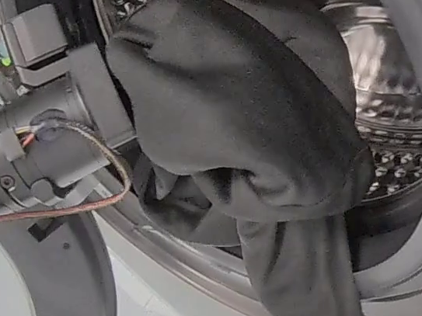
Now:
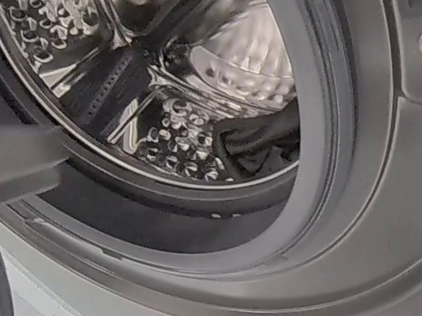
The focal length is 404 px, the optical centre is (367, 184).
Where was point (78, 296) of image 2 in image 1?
[178, 296]
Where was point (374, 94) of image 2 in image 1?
out of view
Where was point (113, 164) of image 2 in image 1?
hidden
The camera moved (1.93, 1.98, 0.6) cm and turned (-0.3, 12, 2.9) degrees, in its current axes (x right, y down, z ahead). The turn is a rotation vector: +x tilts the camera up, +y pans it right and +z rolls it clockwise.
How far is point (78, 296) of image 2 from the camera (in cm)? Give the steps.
Match in image 1: (178, 296)
Lens distortion: too large to triangulate
Depth ≈ 38.7 cm
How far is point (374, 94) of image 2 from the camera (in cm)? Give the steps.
Match in image 1: out of view, so can't triangulate
Depth ≈ 15.1 cm
